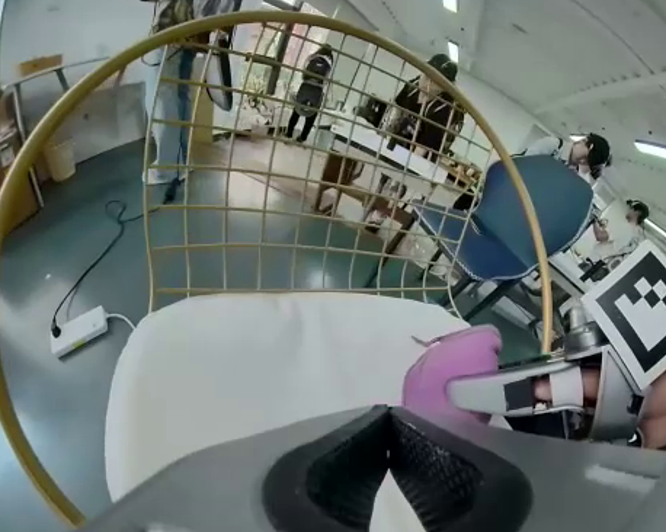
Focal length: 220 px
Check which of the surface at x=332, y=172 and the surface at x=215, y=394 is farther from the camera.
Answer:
the surface at x=332, y=172
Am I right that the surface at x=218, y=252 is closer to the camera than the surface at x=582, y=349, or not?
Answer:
nope
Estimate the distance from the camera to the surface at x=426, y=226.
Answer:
62.1 cm
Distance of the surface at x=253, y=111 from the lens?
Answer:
273.8 cm
